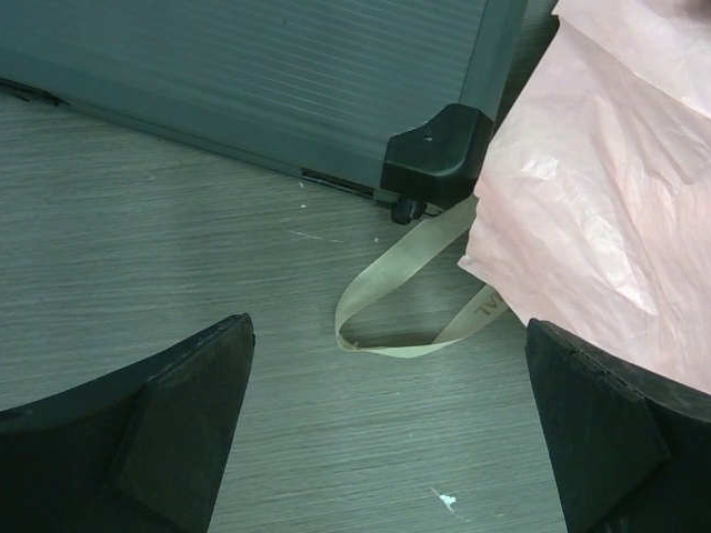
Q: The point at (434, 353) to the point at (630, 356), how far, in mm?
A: Roughly 127 millimetres
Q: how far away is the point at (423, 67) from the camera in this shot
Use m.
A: Roughly 0.238 metres
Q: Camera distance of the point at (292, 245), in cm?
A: Roughly 33.8 centimetres
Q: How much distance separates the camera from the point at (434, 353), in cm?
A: Roughly 33.4 centimetres
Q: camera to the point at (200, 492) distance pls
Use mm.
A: Roughly 113 millimetres
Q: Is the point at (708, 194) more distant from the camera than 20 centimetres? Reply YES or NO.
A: YES
